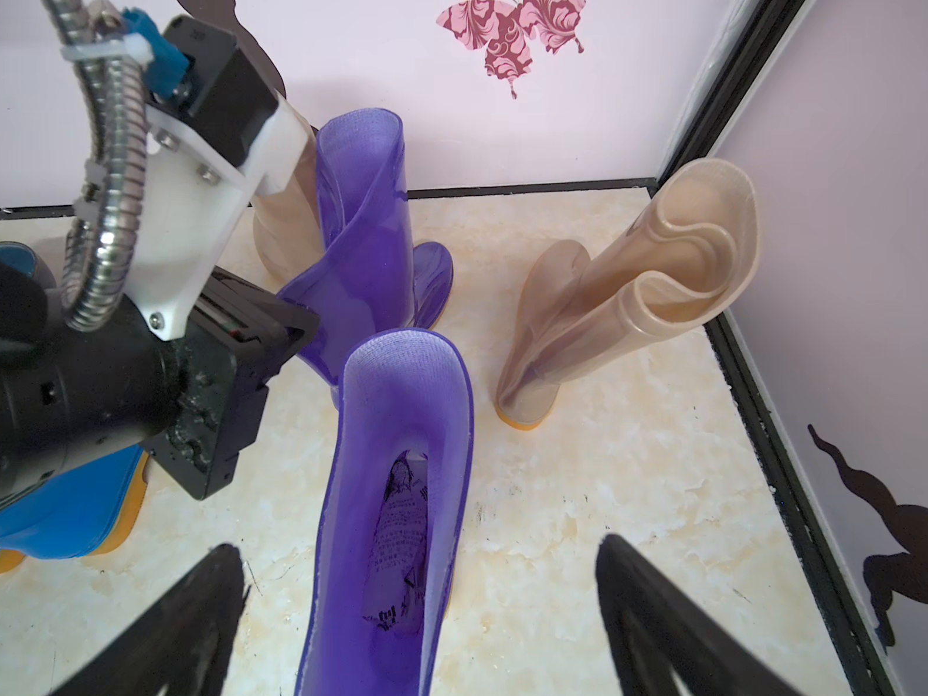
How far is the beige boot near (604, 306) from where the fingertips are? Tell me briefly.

7.1in.

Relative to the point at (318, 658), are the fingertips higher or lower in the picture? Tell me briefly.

In the picture, the fingertips appear higher than the point at (318, 658).

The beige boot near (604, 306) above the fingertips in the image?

Yes.

